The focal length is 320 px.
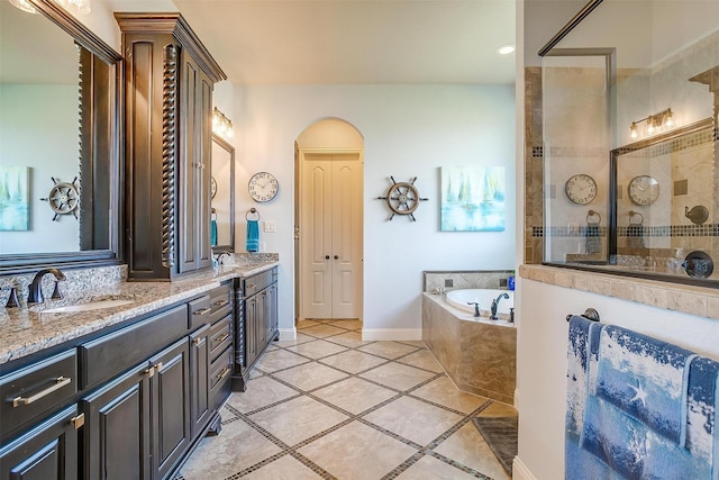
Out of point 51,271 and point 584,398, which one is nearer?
point 584,398

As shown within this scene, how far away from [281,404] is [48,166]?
1.89m

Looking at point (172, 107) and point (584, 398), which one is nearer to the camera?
point (584, 398)

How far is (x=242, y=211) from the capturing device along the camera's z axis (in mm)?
3625

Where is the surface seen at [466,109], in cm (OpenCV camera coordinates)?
(125, -152, 369)

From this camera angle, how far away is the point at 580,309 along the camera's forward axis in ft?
3.75

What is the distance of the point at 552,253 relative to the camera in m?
1.61

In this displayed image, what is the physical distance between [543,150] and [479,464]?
5.69ft

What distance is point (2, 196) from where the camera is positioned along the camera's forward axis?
4.17 feet

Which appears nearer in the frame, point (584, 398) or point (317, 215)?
point (584, 398)

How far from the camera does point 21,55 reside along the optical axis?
1.34 metres

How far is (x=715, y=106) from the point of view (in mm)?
1760

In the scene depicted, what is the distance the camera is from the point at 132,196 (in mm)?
1866

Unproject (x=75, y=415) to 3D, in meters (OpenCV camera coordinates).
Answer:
(-0.81, 0.50, 0.91)

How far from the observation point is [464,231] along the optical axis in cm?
369

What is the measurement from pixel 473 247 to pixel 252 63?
3.09 metres

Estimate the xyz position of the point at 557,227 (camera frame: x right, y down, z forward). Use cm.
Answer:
(108, -7, 172)

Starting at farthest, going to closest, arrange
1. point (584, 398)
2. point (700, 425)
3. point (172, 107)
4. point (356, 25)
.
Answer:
1. point (356, 25)
2. point (172, 107)
3. point (584, 398)
4. point (700, 425)

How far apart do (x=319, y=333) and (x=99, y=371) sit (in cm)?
307

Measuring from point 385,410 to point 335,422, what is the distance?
0.36m

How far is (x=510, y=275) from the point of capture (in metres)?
3.62

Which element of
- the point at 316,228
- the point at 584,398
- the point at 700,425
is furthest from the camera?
the point at 316,228

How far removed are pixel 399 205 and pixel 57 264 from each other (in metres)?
2.91
